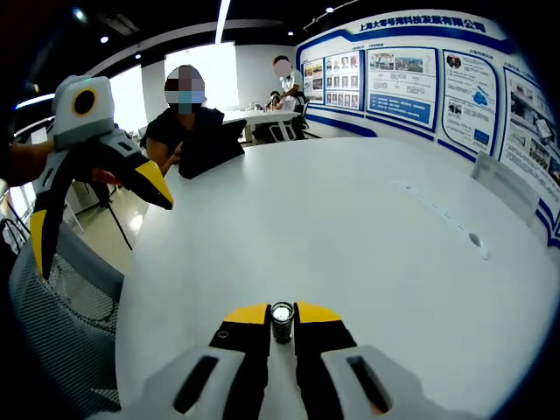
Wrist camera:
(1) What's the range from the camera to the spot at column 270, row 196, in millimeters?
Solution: 350 mm.
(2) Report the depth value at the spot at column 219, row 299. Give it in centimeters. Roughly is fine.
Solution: 18 cm.
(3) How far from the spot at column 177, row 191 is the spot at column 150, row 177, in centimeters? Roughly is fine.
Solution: 33 cm.
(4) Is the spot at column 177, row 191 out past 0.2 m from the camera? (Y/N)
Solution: Y.
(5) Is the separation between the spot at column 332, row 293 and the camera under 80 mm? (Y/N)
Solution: N.
